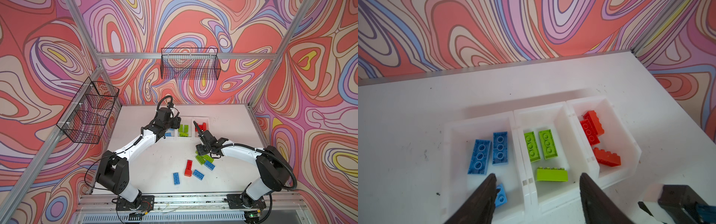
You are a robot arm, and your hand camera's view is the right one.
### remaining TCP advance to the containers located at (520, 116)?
0.160 m

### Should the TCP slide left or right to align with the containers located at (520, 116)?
left

